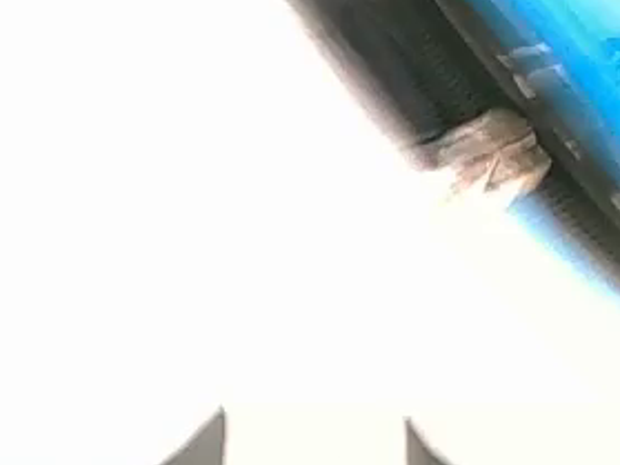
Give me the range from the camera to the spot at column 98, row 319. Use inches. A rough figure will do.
12
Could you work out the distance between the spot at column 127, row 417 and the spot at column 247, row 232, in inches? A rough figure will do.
3
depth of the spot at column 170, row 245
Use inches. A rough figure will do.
12
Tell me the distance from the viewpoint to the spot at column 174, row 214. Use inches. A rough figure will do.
12
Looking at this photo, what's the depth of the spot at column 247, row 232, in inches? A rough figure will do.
12
